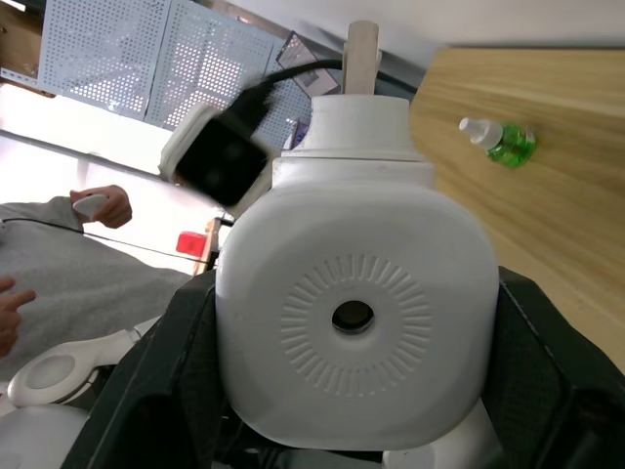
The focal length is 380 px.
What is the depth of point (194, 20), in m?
1.295
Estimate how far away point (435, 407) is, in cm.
7.8
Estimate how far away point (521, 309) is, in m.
0.071
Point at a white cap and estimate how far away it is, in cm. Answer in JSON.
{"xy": [484, 132], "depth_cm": 39.0}
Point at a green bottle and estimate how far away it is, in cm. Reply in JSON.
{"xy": [509, 144], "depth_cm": 39.3}
